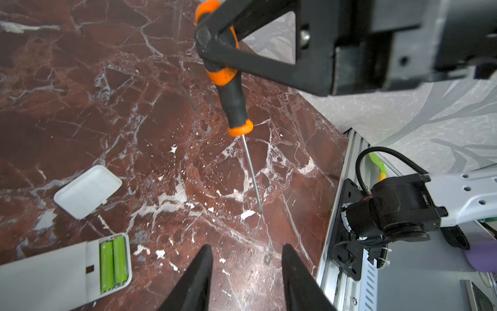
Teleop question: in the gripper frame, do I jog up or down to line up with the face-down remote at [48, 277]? down
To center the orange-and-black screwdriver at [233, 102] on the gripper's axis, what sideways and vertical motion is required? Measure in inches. 0.3 inches to the left, 2.5 inches up
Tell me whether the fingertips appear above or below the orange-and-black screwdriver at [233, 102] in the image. below
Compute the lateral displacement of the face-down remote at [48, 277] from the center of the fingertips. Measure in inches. 7.5 inches to the left
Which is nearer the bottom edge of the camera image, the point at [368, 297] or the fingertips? the point at [368, 297]
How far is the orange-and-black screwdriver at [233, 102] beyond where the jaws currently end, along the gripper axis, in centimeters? ~6.1 centimeters
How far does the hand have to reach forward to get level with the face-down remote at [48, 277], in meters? ~0.041 meters
